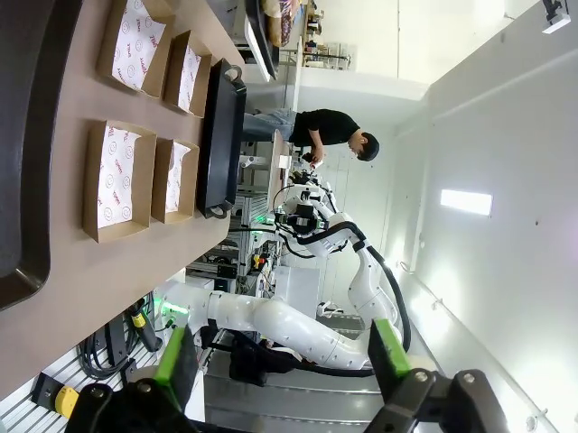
Find which of the spot at pixel 77,100 and the spot at pixel 478,260 lies farther from the camera.
spot at pixel 478,260
how far away is the spot at pixel 541,305 from the camera in this shot
Report lengths in mm. Just the number.
1624
Depth reading at the spot at pixel 145,94 in mm? Just the number.
420
Give me the depth of the spot at pixel 34,351. Report lengths in mm. Just the number.
250
Please tell me the depth of the spot at pixel 24,269 as seen from the camera. Report lengths in mm. Just the number.
237
Compute the depth of the spot at pixel 482,249 in camera coordinates. Report lengths in mm. Just the number.
2499
